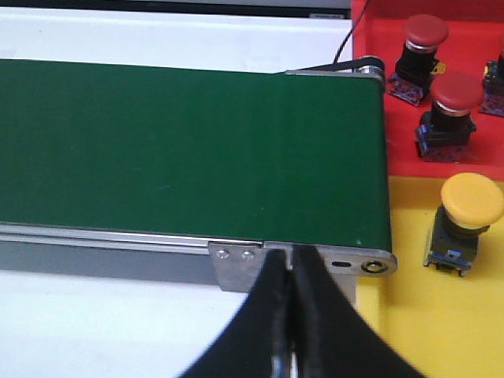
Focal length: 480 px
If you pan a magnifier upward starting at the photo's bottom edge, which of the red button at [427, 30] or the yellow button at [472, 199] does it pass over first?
the yellow button
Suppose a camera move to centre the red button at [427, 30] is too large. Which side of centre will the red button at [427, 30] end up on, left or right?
left
